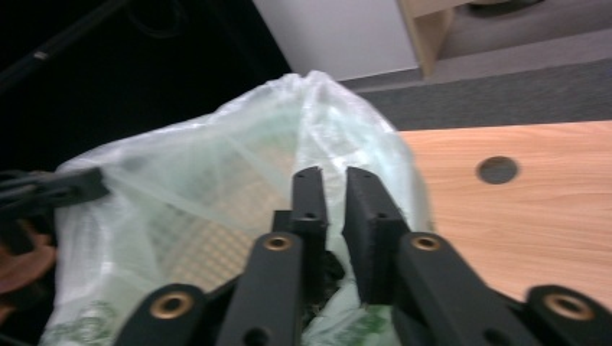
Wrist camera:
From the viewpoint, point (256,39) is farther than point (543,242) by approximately 46 in.
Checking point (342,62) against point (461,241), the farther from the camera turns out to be point (342,62).
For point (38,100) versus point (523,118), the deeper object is point (523,118).
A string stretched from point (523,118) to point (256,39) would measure 47 in.
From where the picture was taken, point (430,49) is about 61 in away.
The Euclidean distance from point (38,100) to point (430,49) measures 63 in.
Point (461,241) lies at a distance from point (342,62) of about 57 in.
